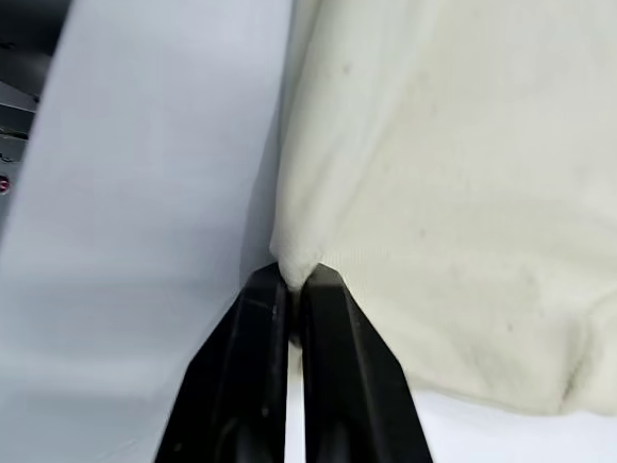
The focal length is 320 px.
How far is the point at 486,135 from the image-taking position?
0.371 ft

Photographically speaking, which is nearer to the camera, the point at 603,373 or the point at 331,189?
the point at 331,189

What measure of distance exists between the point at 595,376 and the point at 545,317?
34 millimetres

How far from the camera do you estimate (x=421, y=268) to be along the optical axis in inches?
3.90

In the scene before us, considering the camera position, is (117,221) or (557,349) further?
(557,349)

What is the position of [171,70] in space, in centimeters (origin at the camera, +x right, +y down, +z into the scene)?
(-3.6, -4.3, 8.7)

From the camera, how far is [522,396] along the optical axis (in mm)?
112

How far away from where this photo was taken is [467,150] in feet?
0.365

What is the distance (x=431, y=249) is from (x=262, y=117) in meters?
0.064

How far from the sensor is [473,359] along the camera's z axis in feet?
0.348

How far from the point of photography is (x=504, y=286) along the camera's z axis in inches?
4.24

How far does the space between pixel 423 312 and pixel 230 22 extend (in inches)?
3.95

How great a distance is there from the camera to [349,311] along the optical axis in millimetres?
69

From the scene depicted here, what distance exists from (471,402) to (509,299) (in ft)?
0.128

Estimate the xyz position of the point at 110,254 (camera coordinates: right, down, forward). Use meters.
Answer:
(-0.052, 0.006, 0.083)

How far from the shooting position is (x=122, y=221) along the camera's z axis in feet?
0.276

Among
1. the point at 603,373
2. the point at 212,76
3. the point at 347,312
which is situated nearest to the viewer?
the point at 347,312

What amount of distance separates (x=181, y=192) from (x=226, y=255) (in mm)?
21

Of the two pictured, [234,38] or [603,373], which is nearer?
[234,38]

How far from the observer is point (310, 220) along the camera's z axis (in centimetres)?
8.5

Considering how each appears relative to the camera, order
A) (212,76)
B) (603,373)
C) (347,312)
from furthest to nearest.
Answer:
(603,373), (212,76), (347,312)

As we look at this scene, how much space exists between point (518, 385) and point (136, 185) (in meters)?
0.137

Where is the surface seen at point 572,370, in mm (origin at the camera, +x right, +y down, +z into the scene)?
(94, 50, 115)
